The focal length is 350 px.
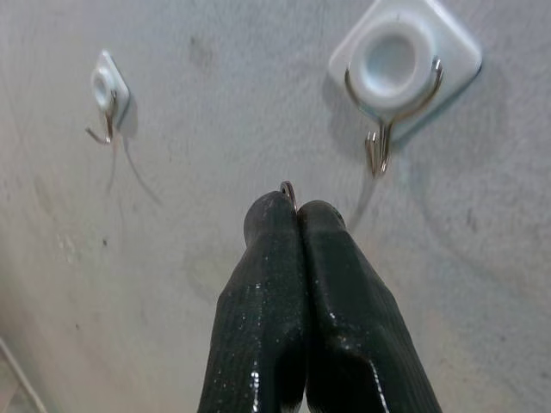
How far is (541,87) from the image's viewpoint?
0.310 feet

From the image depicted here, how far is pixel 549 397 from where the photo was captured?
4.46 inches

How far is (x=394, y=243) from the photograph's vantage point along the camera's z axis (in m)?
0.13

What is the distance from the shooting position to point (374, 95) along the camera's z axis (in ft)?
0.40

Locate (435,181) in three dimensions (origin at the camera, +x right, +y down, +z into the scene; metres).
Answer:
(0.055, -0.007, 0.118)

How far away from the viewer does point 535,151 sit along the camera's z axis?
9.9 cm

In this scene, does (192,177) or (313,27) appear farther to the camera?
(192,177)

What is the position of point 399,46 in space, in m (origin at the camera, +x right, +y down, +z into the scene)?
(0.038, -0.047, 0.105)

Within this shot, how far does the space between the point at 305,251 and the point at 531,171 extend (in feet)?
0.25

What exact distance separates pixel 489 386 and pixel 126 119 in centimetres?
23.7

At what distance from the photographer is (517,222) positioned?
106 millimetres

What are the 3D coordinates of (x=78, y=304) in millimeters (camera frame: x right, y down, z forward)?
(-232, 122, 411)

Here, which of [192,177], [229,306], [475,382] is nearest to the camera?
[229,306]

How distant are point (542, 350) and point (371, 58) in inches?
4.31

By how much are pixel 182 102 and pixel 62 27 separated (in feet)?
0.44

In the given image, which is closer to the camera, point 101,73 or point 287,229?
point 287,229

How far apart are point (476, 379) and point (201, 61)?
18.1cm

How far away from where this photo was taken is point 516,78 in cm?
9.7

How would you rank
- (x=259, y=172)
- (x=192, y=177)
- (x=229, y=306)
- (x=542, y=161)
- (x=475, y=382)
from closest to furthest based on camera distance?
(x=229, y=306) < (x=542, y=161) < (x=475, y=382) < (x=259, y=172) < (x=192, y=177)

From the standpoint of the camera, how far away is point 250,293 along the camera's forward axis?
6.1cm

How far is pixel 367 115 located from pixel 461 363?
3.88 inches

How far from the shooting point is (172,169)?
214 millimetres

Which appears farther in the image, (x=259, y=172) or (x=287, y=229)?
(x=259, y=172)
